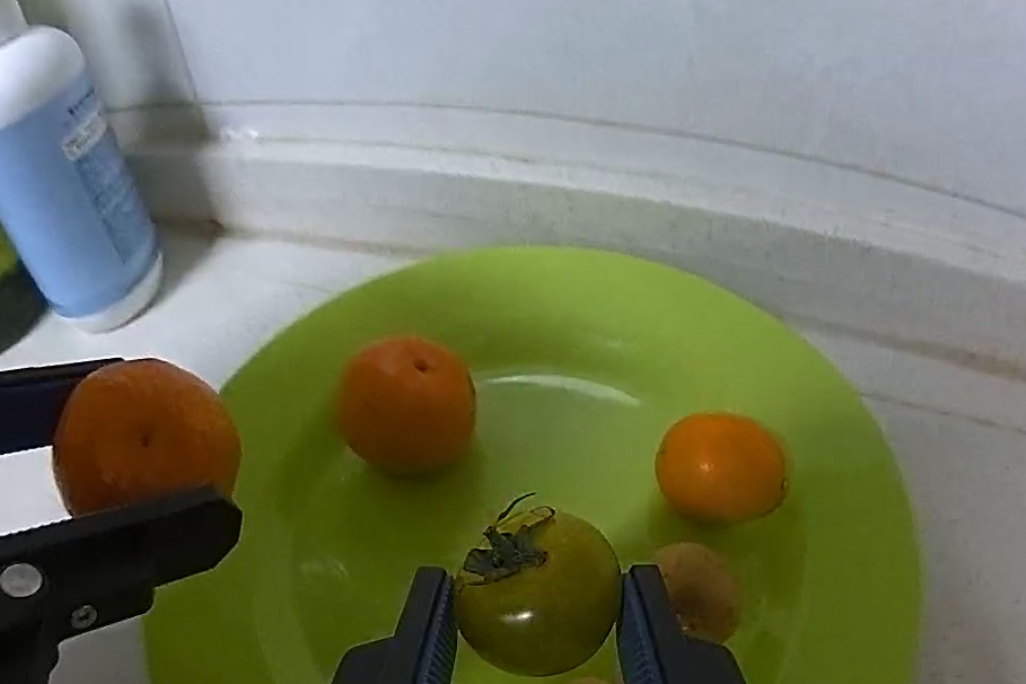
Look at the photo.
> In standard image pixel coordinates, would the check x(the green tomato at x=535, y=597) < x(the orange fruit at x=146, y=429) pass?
No.
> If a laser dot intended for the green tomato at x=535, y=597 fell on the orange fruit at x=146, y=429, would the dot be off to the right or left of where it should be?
Left.
